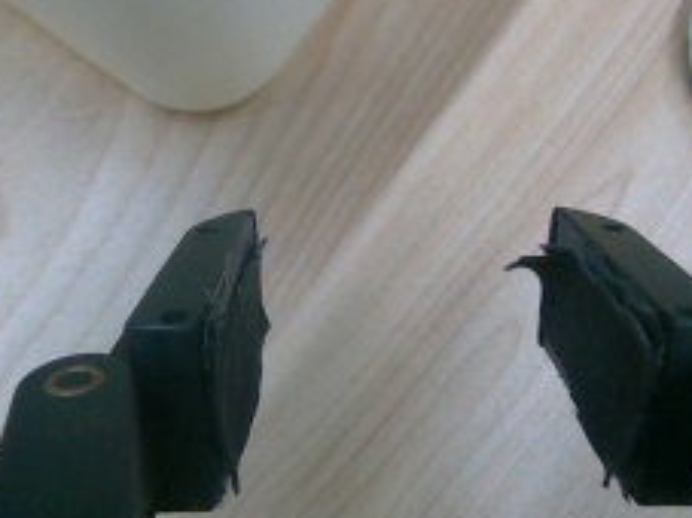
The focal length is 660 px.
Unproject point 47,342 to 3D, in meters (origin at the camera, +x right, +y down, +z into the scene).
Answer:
(-0.076, 0.021, 0.170)

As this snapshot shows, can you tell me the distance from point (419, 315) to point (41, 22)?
0.121 m

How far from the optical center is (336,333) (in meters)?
0.168

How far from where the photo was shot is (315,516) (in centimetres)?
16.1

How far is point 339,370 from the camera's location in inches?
6.57

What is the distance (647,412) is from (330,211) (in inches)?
4.27

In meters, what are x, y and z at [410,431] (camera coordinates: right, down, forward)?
(0.016, 0.043, 0.164)

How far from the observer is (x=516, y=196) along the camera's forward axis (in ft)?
0.570

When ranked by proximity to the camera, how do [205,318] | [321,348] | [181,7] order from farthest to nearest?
[321,348]
[181,7]
[205,318]

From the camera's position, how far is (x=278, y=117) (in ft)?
0.586

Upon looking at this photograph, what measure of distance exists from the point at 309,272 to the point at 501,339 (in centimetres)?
5.2

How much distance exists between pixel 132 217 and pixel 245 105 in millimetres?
42

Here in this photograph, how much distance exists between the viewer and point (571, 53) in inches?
7.10

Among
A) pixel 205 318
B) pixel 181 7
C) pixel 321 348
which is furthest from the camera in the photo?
pixel 321 348

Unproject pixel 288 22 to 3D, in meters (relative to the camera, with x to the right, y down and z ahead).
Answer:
(-0.014, -0.057, 0.160)

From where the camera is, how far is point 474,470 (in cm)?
16.2

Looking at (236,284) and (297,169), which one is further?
(297,169)

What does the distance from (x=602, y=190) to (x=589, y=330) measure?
0.296ft

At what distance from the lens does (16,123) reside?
0.180 m

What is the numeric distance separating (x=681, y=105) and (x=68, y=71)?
0.547ft

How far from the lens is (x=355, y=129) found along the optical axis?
178mm

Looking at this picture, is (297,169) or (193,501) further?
(297,169)

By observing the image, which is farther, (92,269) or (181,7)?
(92,269)
